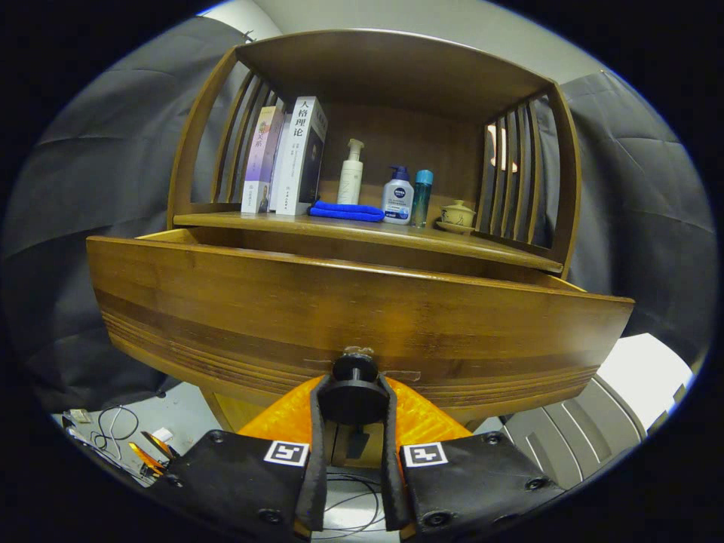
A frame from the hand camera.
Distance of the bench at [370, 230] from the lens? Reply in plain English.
It's 266 mm away.
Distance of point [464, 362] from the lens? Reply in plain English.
It's 141 mm away.
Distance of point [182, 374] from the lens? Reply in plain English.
It's 151 mm away.
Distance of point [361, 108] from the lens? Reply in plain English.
It's 502 mm away.
